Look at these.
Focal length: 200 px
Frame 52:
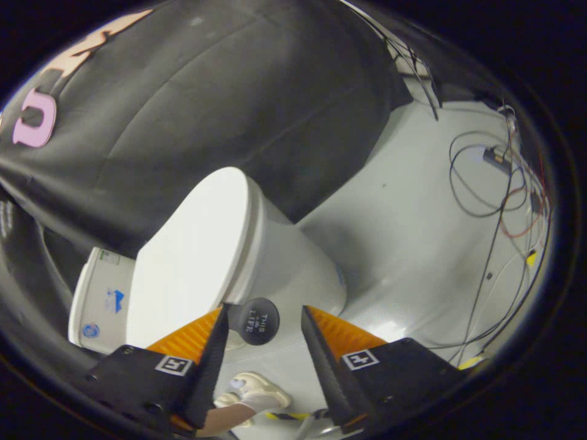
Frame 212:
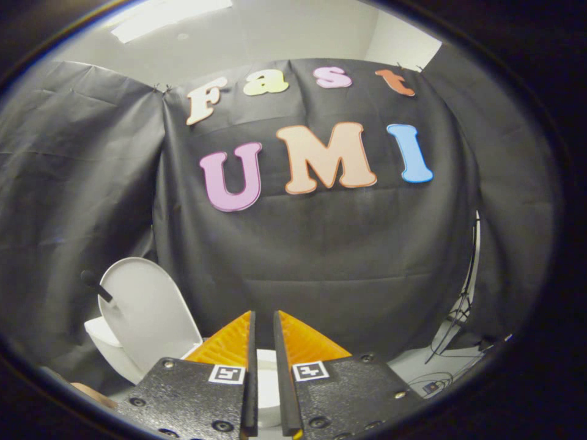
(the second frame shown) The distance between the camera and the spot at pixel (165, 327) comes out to 18 in.
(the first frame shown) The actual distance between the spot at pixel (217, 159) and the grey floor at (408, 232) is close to 18 in.
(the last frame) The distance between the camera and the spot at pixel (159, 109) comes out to 31 in.
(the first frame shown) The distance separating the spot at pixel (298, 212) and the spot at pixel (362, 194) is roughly 9 in.
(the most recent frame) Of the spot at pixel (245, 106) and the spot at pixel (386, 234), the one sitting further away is the spot at pixel (245, 106).
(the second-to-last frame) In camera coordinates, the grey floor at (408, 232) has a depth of 12 in.
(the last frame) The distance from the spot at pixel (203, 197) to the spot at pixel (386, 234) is 31 in.
